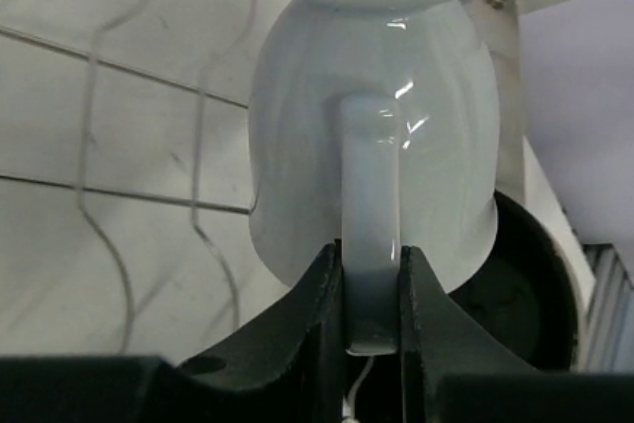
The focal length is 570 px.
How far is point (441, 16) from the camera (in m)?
0.14
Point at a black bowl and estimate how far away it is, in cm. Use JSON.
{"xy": [527, 284], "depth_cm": 21.5}
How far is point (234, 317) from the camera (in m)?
0.21
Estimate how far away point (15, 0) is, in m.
0.17
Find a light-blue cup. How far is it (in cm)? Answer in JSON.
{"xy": [375, 109], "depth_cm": 13.1}
